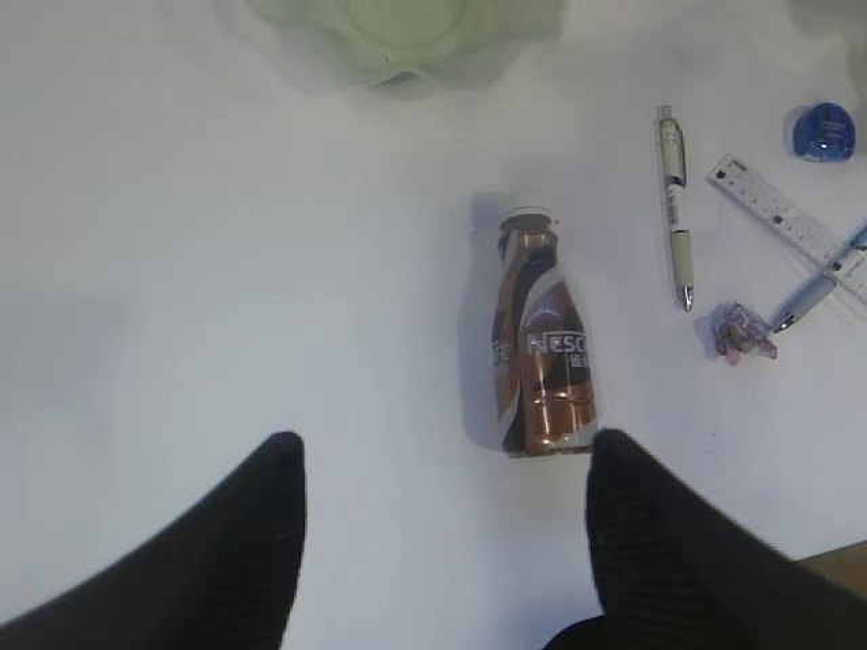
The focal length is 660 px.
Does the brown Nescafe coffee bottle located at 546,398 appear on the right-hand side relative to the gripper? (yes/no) yes
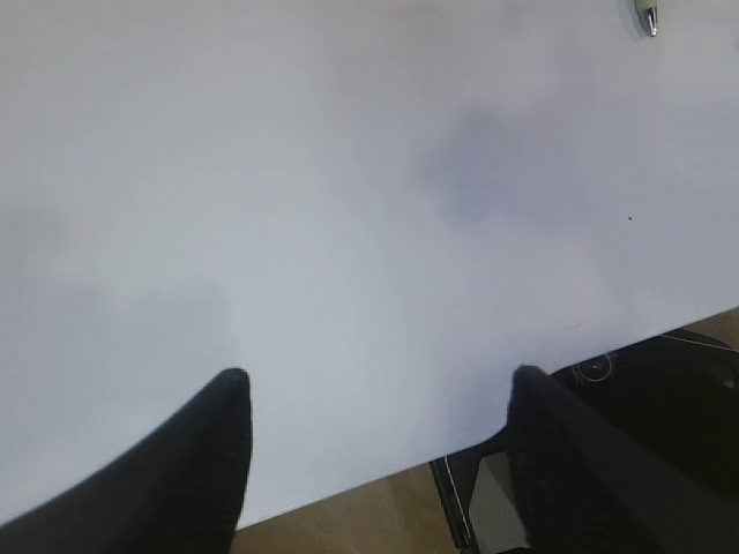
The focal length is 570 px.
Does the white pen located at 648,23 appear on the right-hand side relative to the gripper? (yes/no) yes
